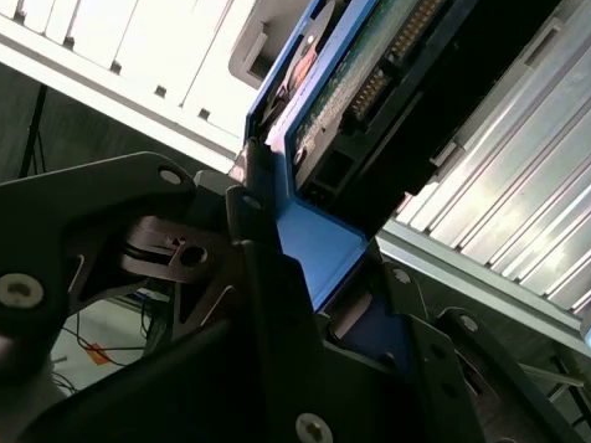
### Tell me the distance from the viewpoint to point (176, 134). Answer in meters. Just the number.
0.416

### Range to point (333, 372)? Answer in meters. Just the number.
0.085

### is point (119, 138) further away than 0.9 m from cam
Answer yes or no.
Yes.

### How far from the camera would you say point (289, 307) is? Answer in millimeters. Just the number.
86

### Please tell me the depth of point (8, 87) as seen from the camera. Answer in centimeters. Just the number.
112.2

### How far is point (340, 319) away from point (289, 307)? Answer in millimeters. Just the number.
49

